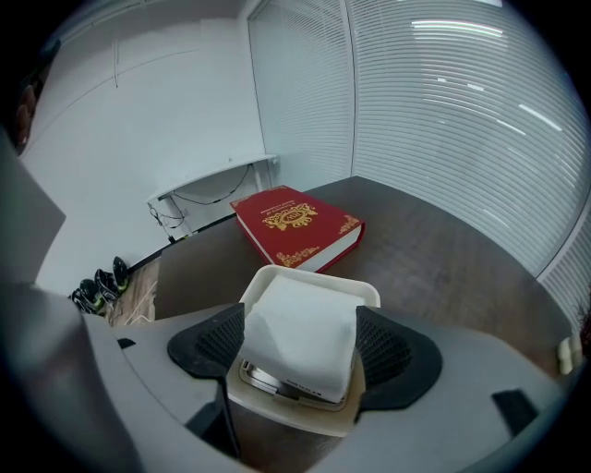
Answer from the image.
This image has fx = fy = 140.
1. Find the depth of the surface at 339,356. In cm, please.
8.3 cm
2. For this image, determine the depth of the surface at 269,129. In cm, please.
112.0 cm
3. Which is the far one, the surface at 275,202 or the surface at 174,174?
The surface at 174,174
